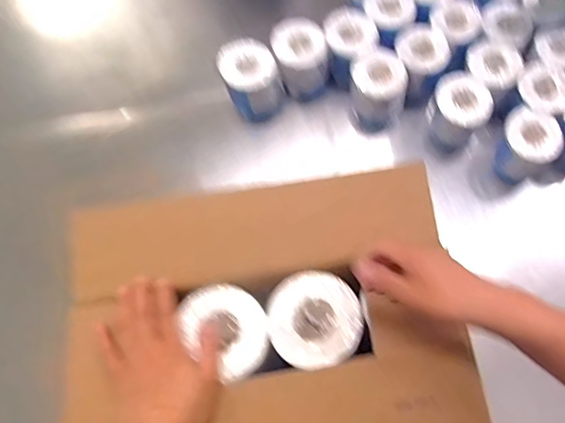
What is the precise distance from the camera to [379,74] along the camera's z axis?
884 mm

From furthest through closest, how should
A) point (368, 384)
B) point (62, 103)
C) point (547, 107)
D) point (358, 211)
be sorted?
point (62, 103), point (547, 107), point (358, 211), point (368, 384)

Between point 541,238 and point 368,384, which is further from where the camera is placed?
point 541,238

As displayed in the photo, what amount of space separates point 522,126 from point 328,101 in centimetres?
38.7

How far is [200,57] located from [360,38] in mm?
400

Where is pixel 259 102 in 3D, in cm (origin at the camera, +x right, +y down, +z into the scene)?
(-3.6, -20.2, 93.6)

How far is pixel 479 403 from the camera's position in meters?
0.465

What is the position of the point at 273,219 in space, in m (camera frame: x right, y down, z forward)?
(-0.007, 0.008, 0.568)

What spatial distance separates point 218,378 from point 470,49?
727mm

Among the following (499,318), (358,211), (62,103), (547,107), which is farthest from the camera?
(62,103)

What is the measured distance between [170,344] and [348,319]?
0.576ft

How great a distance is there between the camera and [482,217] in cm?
92.0

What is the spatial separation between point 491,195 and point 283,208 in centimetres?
53.2

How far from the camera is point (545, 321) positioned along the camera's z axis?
38.5 centimetres

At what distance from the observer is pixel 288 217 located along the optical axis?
1.860 ft

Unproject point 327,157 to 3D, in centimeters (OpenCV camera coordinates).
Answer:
(9.2, -10.7, 98.1)

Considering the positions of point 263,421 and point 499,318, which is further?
point 263,421

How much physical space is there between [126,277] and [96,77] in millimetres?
710

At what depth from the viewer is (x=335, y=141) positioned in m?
0.984

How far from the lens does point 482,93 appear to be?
0.851 meters

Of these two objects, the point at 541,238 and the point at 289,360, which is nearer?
the point at 289,360

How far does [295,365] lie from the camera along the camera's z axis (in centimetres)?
51.6

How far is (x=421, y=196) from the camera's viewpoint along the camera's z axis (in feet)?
1.746
